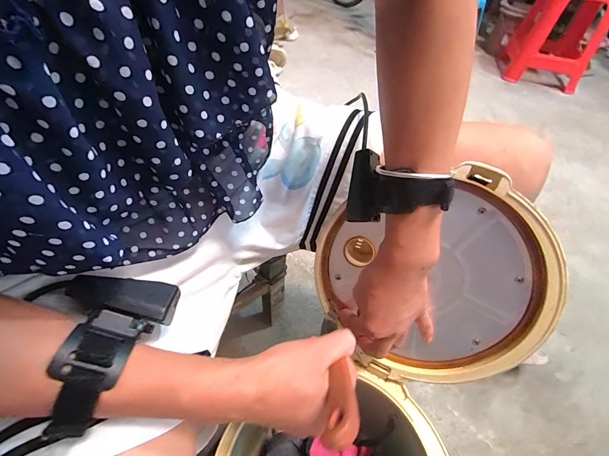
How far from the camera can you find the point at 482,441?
54.8 cm

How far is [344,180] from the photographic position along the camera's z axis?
0.365 meters

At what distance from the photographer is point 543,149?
13.20 inches

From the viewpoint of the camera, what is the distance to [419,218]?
257mm

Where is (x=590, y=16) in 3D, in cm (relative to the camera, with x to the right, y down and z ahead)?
(157.8, -116.7, 172.0)

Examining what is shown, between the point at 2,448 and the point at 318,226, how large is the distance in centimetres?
31.8

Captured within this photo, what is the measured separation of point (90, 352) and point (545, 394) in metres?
0.783

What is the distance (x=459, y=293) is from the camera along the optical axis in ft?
1.160

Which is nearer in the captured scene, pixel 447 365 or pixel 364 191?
pixel 364 191

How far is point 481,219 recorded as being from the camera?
0.321 metres

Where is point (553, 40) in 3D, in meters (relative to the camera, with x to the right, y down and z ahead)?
(1.463, -1.101, 1.833)

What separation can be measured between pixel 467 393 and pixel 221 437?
501mm

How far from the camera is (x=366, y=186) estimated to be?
295 millimetres

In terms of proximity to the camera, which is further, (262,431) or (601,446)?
(601,446)

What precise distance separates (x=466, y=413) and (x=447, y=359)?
12.41 inches

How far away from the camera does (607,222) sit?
40.43 inches

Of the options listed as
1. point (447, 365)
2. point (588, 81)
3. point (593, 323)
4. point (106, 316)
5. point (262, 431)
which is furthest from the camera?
point (588, 81)

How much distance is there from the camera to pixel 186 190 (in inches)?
10.97

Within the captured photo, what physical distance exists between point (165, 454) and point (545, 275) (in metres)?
0.367

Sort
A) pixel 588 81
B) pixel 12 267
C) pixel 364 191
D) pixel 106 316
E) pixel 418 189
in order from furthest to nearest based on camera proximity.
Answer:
1. pixel 588 81
2. pixel 364 191
3. pixel 418 189
4. pixel 106 316
5. pixel 12 267

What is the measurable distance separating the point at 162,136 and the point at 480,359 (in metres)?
0.390

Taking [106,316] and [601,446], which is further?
[601,446]

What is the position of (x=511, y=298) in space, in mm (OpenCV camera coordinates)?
(224, 77, 331)
